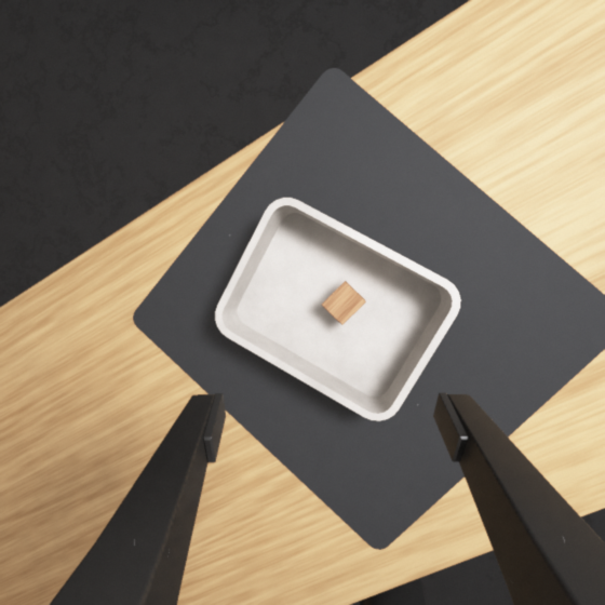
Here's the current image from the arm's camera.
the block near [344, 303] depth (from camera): 16.0 inches
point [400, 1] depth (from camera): 45.4 inches
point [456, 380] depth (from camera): 16.8 inches
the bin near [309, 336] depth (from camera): 17.5 inches
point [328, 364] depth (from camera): 17.5 inches
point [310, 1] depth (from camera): 46.9 inches
